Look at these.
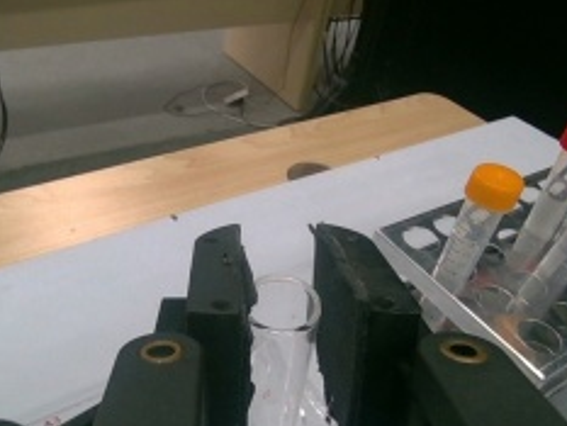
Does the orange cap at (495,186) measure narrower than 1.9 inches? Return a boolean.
true
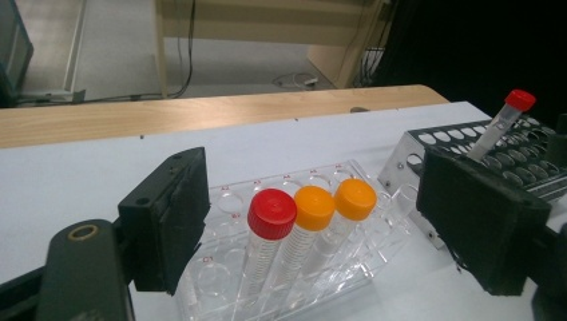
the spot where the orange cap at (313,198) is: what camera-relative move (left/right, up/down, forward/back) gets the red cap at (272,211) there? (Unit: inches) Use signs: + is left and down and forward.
-0.8, -0.1, +0.7
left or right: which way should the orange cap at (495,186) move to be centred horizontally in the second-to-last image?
left
